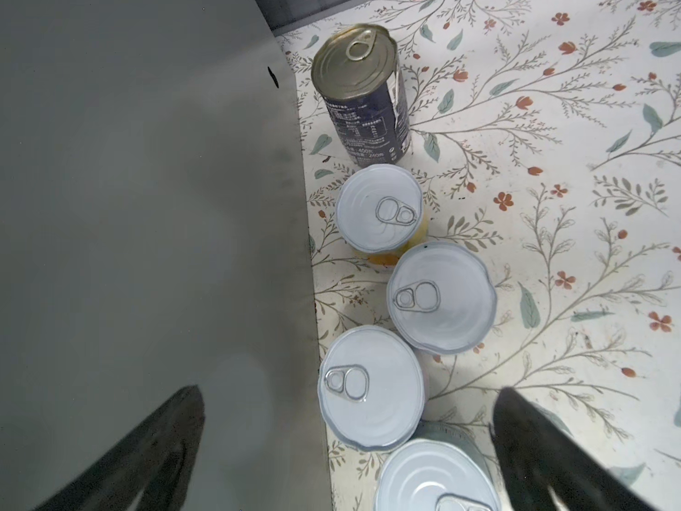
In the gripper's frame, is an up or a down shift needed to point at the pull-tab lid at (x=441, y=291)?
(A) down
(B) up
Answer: A
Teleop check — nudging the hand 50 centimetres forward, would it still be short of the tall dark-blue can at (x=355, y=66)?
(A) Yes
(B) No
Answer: B
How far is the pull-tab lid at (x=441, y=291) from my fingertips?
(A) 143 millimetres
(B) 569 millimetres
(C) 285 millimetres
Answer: A
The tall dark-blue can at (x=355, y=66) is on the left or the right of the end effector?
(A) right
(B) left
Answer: A
